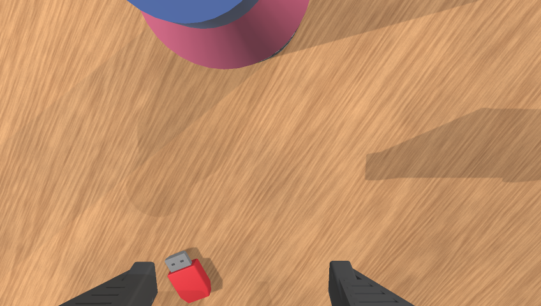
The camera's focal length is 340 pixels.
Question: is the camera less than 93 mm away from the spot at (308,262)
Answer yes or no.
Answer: No.

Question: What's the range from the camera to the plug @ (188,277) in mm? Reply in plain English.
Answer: The camera depth at the plug @ (188,277) is 206 mm.

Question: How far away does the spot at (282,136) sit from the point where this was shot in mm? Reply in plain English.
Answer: The camera is separated from the spot at (282,136) by 187 mm.

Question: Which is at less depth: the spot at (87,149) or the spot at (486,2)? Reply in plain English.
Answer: Depth-wise, of the spot at (87,149) and the spot at (486,2), the nearer is the spot at (486,2).

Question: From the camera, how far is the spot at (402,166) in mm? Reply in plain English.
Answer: The camera's distance to the spot at (402,166) comes out to 189 mm.

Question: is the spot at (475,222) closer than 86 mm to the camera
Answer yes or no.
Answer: No.

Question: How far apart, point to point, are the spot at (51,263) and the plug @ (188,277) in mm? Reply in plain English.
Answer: The 3D distance between the spot at (51,263) and the plug @ (188,277) comes to 92 mm.

